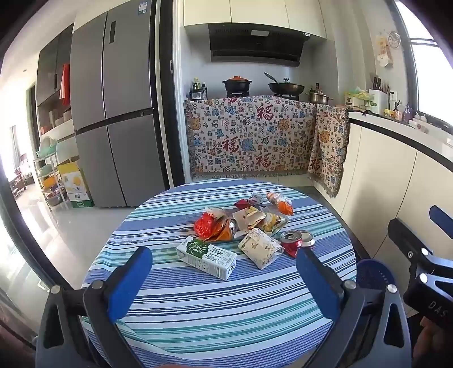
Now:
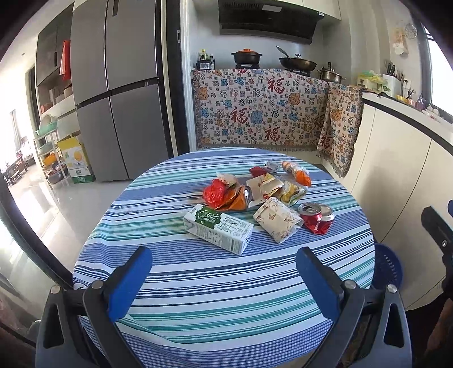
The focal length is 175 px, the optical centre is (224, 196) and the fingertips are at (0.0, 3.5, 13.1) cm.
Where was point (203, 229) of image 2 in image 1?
[193, 259]
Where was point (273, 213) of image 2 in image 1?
[255, 242]
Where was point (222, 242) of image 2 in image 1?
[210, 269]
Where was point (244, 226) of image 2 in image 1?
[228, 255]
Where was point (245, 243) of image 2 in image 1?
[230, 270]
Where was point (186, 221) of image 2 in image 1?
[179, 251]
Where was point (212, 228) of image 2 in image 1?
[201, 257]
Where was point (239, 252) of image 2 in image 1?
[224, 278]
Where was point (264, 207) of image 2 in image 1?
[247, 238]
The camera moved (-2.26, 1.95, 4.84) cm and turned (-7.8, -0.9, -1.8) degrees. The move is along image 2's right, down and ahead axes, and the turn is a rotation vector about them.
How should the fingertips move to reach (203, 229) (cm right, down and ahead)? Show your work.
In image 1: (193, 259)
Lens distortion: small
Corrected for the turn = (193, 259) rotated by (7.8, 0.9, 1.8) degrees = (195, 232)
Shift in x = 195 - 203 = -8 px, too small to triangulate
Depth: about 30.6 cm
Right of the camera = (x - centre x) * depth / focal length = (203 - 224) * 30.6 / 175 = -3.7 cm
Down from the camera = (y - centre y) * depth / focal length = (229 - 196) * 30.6 / 175 = 5.8 cm
Offset = (right, down, depth) - fingertips = (-3.7, 5.8, 30.6) - (0.0, 3.5, 13.1) = (-3.7, 2.3, 17.5) cm
Between the fingers? no
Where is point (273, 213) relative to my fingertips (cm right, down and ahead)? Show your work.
In image 1: (255, 242)
Lens distortion: small
Corrected for the turn = (255, 242) rotated by (7.8, 0.9, 1.8) degrees = (256, 218)
Shift in x = 256 - 273 = -17 px
Pixels from centre = 256 - 224 = 32 px
Depth = (focal length * move right - pixels from centre * move ahead) / shift = (175 * (-2.26) - 32 * 4.84) / (-17) = (-395.5 - 154.88) / (-17) = -550.38 / (-17) = 32.4 cm
Right of the camera: about 9.5 cm
Down from the camera: about 3.1 cm
Offset = (right, down, depth) - fingertips = (9.5, 3.1, 32.4) - (0.0, 3.5, 13.1) = (9.5, -0.4, 19.3) cm
Between the fingers? no
